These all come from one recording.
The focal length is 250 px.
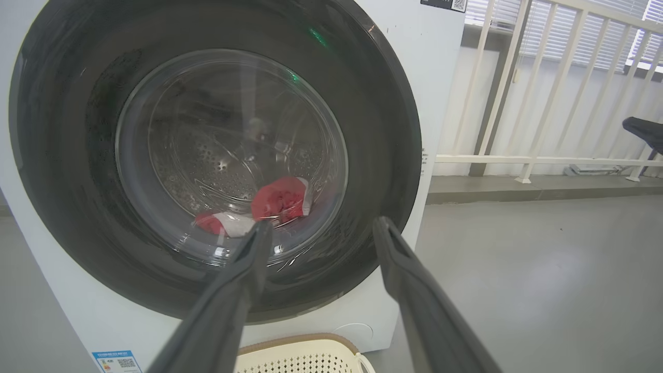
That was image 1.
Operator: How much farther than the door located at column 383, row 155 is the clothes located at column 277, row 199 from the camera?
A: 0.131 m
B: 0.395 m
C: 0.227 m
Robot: A
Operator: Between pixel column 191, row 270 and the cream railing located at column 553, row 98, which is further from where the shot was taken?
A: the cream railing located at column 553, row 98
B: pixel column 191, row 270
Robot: A
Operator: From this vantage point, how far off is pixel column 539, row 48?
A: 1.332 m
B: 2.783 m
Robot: A
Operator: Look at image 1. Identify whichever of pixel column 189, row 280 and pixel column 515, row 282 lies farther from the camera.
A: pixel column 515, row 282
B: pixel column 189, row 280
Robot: A
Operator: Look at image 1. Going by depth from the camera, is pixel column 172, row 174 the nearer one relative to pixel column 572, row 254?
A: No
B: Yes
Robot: B
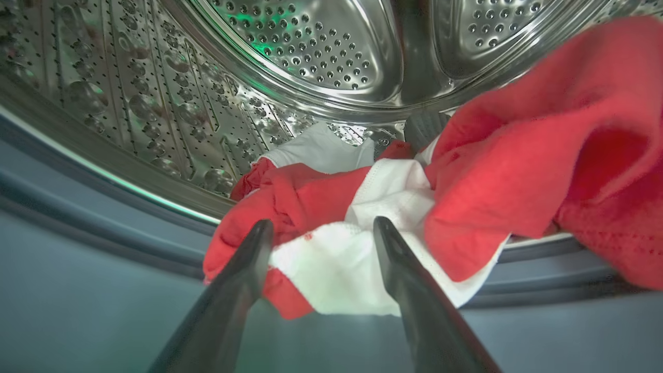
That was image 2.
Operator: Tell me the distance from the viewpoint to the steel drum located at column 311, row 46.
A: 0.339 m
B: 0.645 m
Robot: A
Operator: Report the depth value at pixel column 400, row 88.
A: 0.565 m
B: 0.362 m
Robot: B
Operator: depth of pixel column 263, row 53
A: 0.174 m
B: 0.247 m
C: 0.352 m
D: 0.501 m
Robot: C
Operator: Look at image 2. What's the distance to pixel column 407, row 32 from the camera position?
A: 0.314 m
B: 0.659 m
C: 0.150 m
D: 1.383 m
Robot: A
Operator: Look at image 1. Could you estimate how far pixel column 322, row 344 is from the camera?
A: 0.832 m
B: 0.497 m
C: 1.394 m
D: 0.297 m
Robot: B
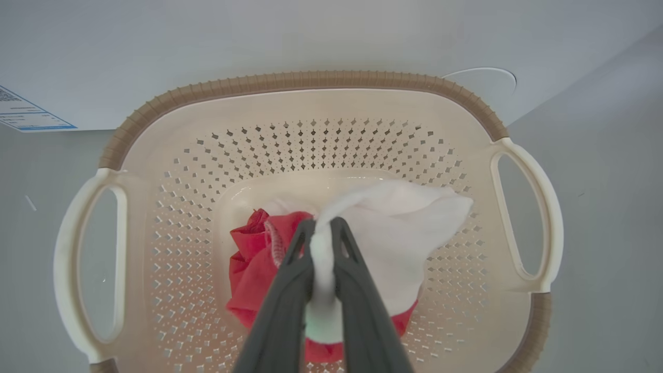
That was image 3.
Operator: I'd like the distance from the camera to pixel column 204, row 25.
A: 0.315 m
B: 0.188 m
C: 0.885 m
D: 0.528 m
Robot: B
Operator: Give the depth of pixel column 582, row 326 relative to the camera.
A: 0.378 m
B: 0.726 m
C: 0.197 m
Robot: A
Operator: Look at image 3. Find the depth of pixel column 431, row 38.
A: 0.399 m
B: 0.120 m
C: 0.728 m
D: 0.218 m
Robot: D
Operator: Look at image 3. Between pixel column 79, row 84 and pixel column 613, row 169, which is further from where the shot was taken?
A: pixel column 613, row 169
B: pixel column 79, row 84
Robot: A
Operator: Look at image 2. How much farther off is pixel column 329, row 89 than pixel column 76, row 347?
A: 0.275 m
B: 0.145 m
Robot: A
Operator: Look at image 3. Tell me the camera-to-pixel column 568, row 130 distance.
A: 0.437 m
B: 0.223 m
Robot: A
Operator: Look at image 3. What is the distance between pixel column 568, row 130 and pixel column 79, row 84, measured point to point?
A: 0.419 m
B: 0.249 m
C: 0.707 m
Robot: C
